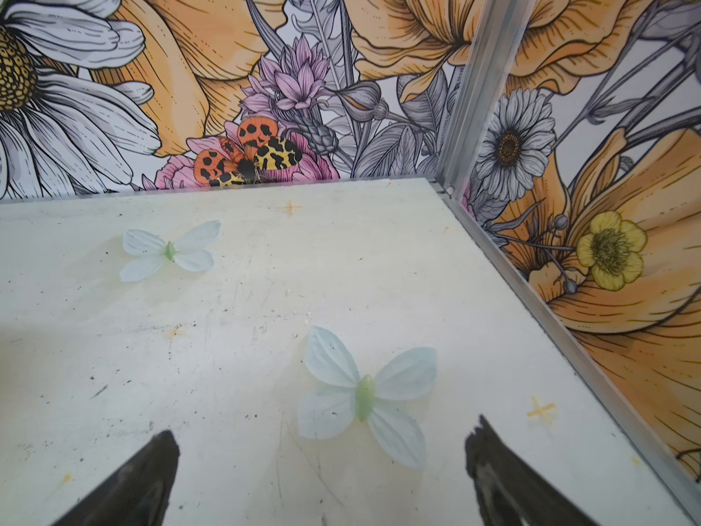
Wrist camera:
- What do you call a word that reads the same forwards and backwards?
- A palindrome
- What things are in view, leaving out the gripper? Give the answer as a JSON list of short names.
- ["pale butterfly-shaped pieces", "orange and yellow butterfly with black spots", "yellow flower", "floral-patterned walls", "white surface", "metal corner frame"]
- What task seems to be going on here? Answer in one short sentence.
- The gripper seems to be moving in to pick up a pale butterfly-shaped piece.
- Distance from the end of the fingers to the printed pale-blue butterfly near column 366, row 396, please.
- 12.4cm away.
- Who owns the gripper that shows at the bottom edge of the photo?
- Can't tell from the photo.
